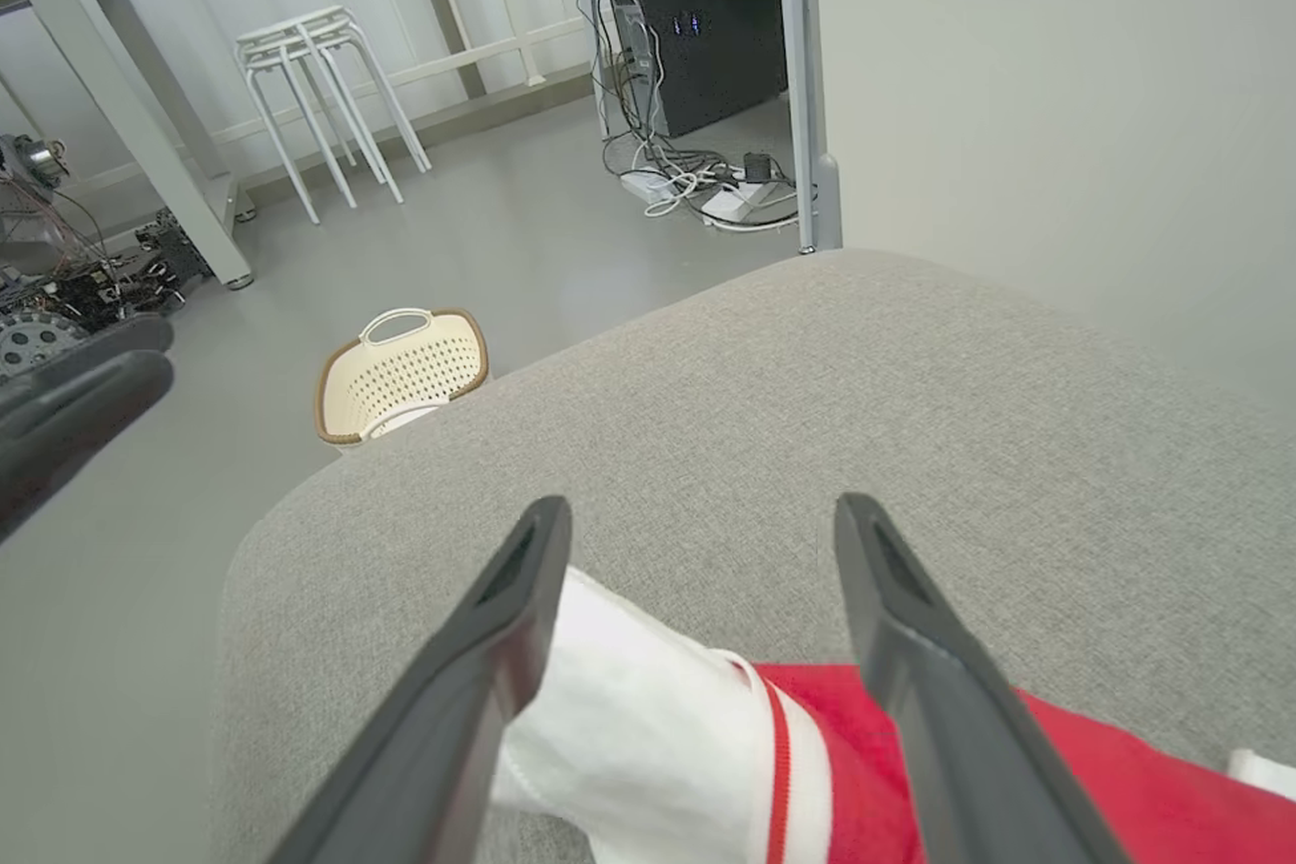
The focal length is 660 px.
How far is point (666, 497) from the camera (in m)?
0.297
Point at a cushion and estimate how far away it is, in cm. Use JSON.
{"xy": [969, 455], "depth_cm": 28.1}
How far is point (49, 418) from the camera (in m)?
0.124
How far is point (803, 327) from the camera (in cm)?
39.8
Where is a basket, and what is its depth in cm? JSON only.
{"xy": [404, 370], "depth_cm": 94.5}
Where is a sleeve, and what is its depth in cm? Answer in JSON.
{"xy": [638, 723], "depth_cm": 14.9}
